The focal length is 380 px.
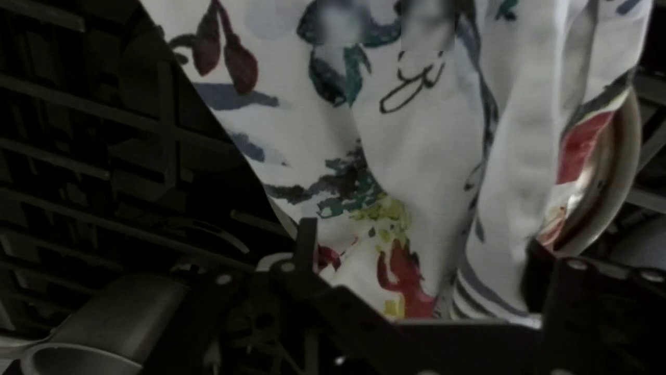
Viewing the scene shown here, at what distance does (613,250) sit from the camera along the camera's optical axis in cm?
24.6

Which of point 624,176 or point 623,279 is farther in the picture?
point 624,176

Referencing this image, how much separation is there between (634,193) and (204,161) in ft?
0.823

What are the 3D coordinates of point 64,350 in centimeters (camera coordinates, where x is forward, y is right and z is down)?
(30.2, -21.4, 12.7)

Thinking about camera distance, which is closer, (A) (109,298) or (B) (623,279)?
(B) (623,279)

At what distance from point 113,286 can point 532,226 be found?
0.958ft

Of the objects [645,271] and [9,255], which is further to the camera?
[9,255]

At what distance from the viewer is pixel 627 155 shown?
18.5 cm

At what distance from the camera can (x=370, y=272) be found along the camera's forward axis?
190mm

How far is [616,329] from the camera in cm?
11.5

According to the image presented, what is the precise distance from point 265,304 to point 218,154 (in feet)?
0.504

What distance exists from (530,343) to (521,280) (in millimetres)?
53

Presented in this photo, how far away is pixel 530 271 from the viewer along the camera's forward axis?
132 mm

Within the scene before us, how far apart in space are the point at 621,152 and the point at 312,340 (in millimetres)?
179

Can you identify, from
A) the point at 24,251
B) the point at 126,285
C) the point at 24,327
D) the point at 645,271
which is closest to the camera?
the point at 645,271

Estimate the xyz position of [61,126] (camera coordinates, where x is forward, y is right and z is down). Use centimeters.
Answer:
(25.8, -18.5, -4.3)

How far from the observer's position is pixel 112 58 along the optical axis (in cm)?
22.3

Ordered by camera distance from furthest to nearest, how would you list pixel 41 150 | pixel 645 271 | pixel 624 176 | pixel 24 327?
pixel 24 327 > pixel 41 150 > pixel 624 176 > pixel 645 271

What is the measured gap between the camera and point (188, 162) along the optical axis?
0.255 meters

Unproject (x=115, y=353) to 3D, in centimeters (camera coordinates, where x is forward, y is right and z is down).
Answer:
(23.7, -13.6, 10.1)

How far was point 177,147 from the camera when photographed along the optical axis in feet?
0.808

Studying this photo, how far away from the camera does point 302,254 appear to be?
12.8cm

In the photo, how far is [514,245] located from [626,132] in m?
0.091
